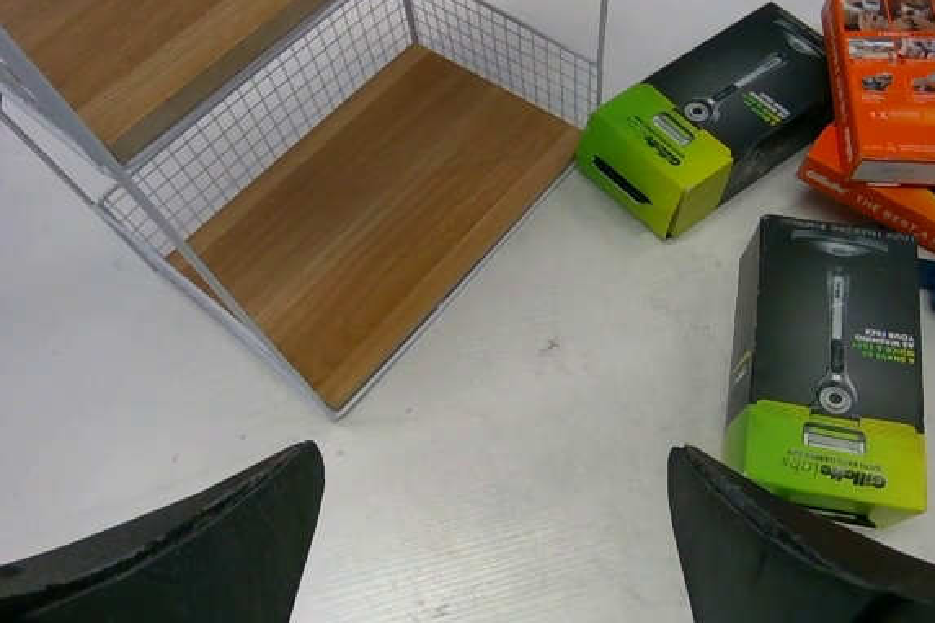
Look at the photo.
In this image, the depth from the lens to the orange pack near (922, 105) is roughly 405 millimetres.
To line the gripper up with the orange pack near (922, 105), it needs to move 259 millimetres right.
